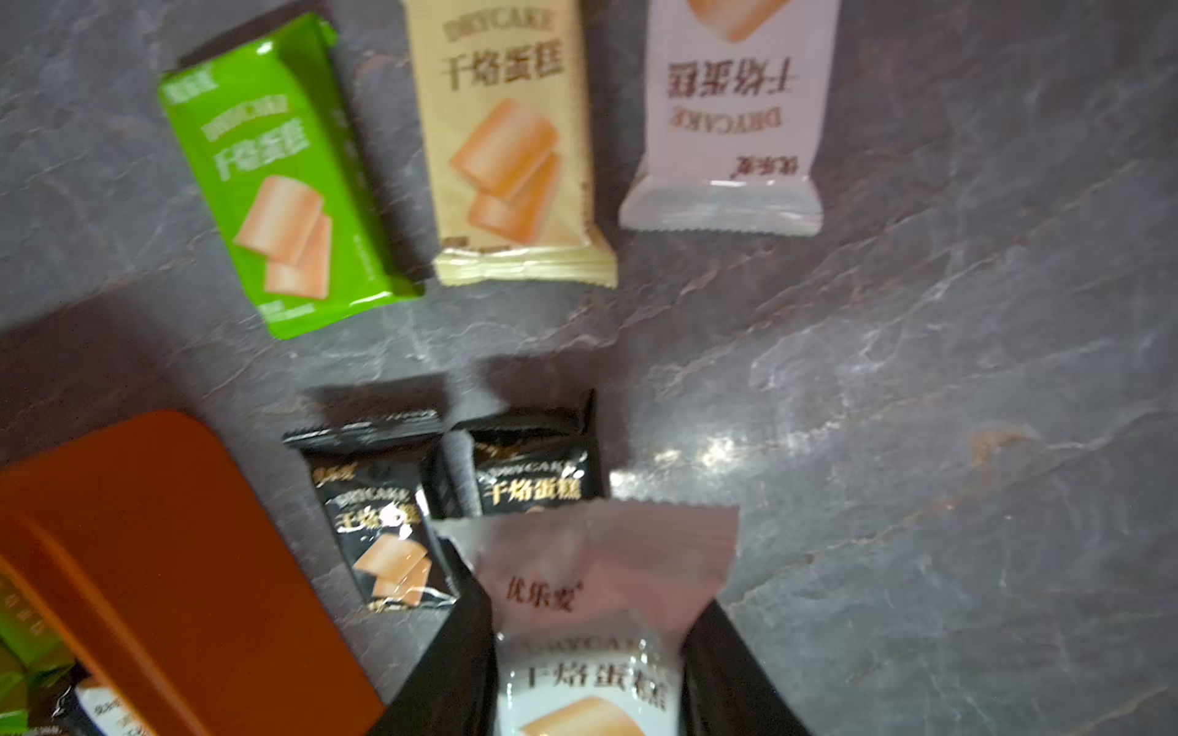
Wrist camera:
Q1. If paper is unrolled rightward across the image from beyond both, which of the green packet at pixel <251, 105> or the white packet at pixel <738, 57> vanishes under it second?
A1. The white packet

Q2. If this picture were projected onto a screen, which side would the black packet at pixel <374, 463> be on for the audience in front: right or left?
A2. Left

Q3. Which way does the green packet at pixel <251, 105> slide in the picture if it's pulled toward the white packet at pixel <738, 57>, left or right?
A3. Right

Q4. Imagine arms parked at each side of the frame. Which arm, right or left, would need to stretch less to reach the black packet at pixel <374, 463>?
A4. Left

